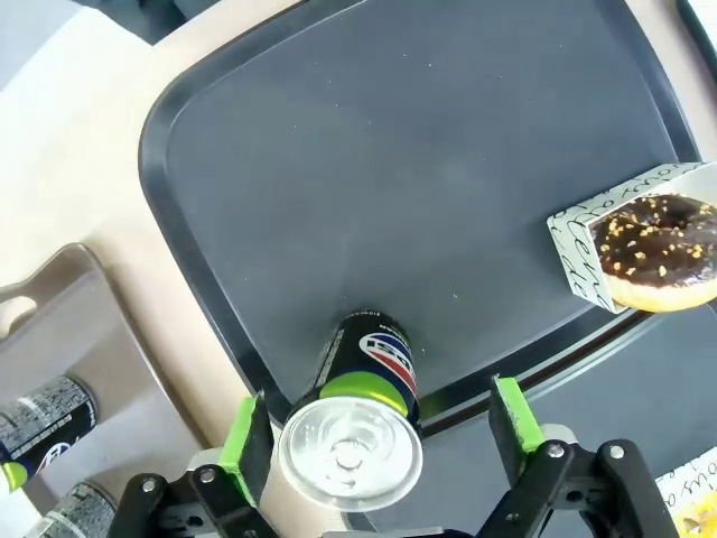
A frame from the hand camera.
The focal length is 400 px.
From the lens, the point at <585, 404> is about 25.3 centimetres away.
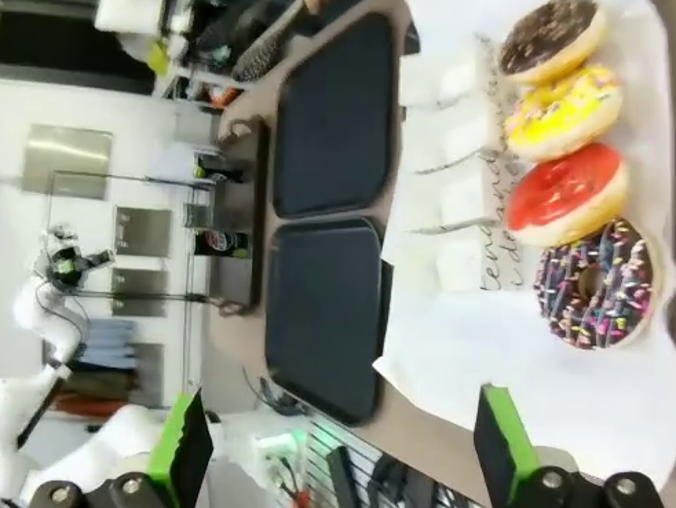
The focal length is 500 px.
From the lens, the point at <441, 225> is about 38.9 centimetres away.
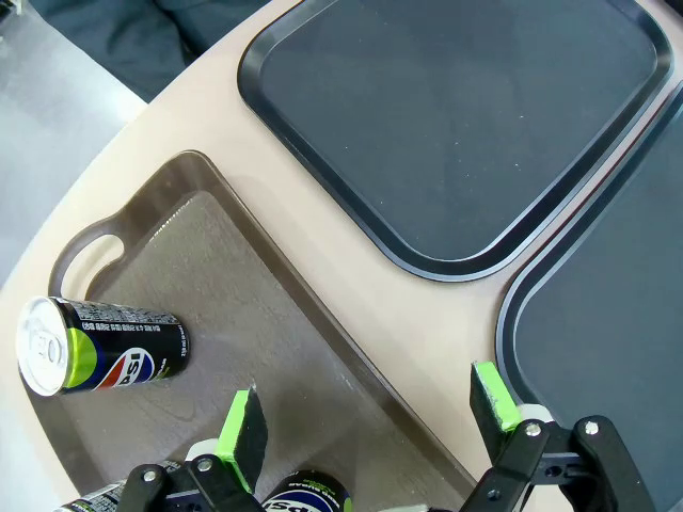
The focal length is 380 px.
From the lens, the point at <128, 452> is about 25.8 centimetres away.
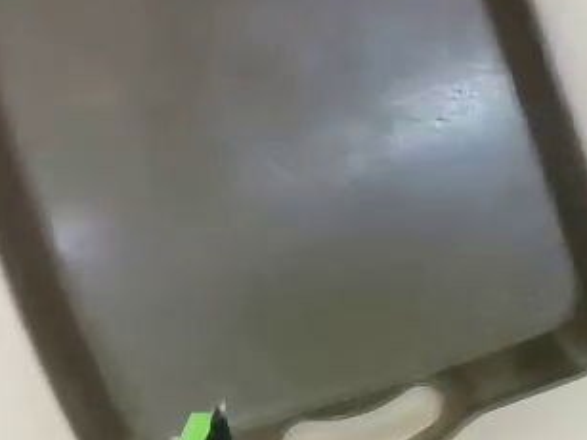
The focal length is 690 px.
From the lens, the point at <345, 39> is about 31.4 centimetres away.
